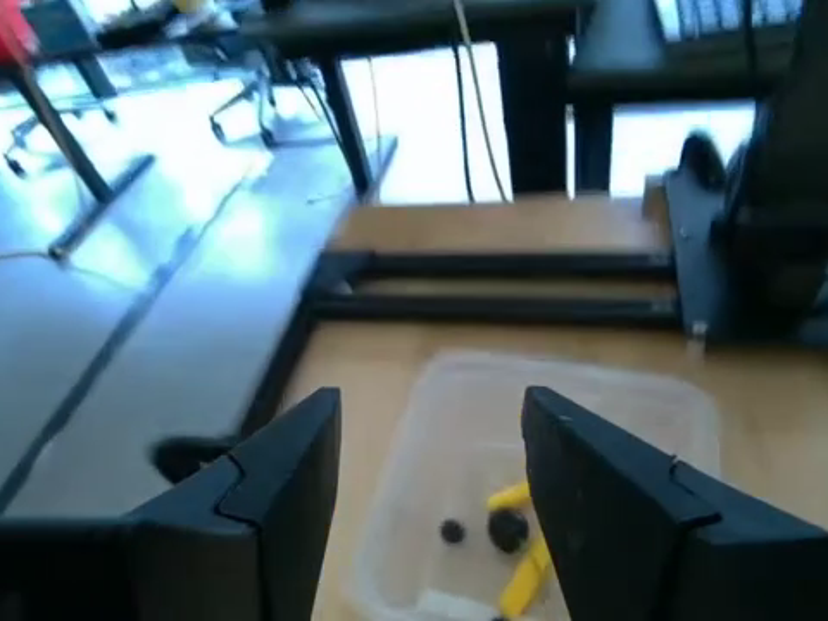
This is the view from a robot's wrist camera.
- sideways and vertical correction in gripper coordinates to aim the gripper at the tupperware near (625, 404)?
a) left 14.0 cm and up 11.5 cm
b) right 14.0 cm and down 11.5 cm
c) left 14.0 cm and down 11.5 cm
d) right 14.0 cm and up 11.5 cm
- b
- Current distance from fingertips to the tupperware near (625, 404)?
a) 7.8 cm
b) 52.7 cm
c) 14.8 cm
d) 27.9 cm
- d
